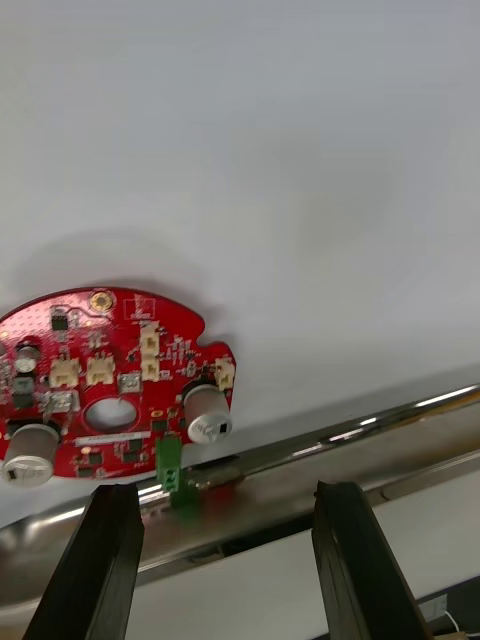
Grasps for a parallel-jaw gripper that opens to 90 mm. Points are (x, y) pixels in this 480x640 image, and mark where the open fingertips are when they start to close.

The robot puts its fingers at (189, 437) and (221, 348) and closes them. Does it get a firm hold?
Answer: Yes

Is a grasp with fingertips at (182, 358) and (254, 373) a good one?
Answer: No

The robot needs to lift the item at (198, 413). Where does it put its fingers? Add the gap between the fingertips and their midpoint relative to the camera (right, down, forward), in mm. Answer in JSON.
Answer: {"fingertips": [[153, 395], [252, 405]], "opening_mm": 39, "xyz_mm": [-10, 34, 147]}

